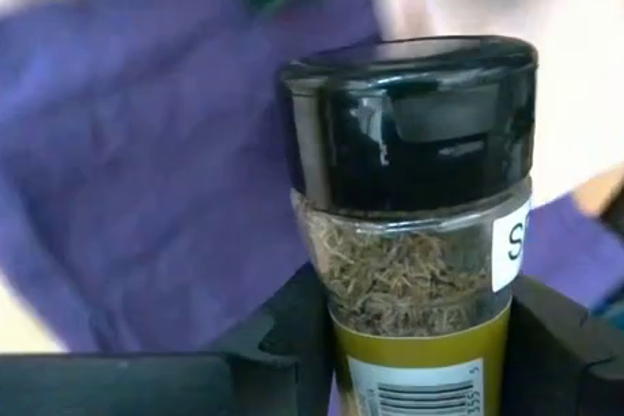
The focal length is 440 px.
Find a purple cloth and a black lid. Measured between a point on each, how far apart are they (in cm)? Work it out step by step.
Purple cloth: pixel (99, 93), depth ≈ 12.2 cm
Black lid: pixel (411, 117), depth ≈ 6.1 cm
Gap across the image ≈ 8.1 cm
Depth gap = 12.2 − 6.1 = 6.1 cm
Total distance = √(gap across the image² + depth gap²) = √(8.1² + 6.1²) = 10.1 cm
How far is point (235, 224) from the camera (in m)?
0.153
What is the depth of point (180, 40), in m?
0.132
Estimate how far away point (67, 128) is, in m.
0.116
